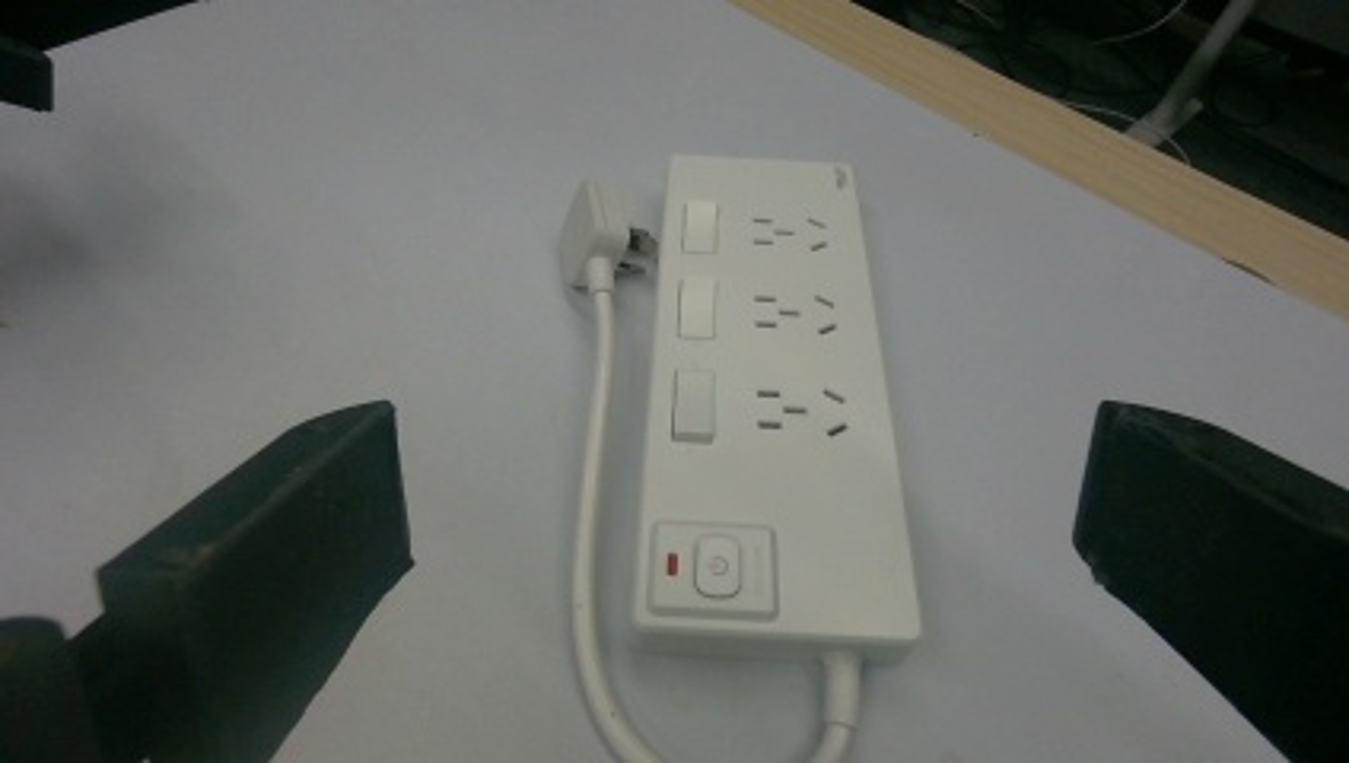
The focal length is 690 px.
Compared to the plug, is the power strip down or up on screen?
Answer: Down
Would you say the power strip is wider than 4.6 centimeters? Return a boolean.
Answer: True
